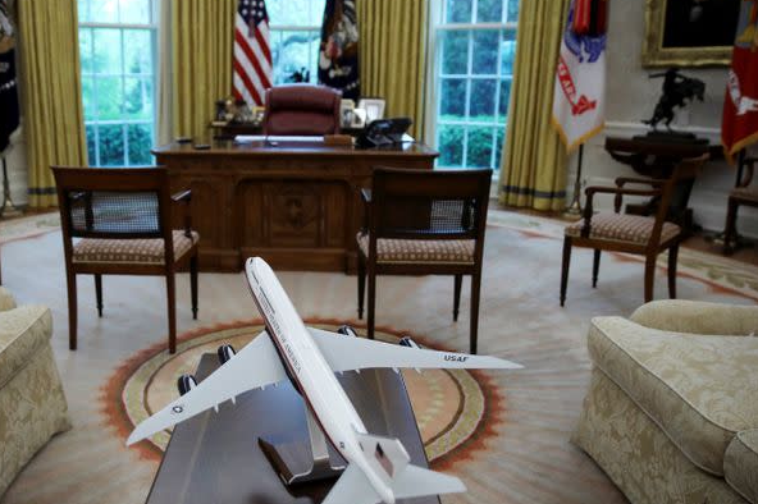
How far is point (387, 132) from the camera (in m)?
4.629
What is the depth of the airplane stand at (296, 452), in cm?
155.3
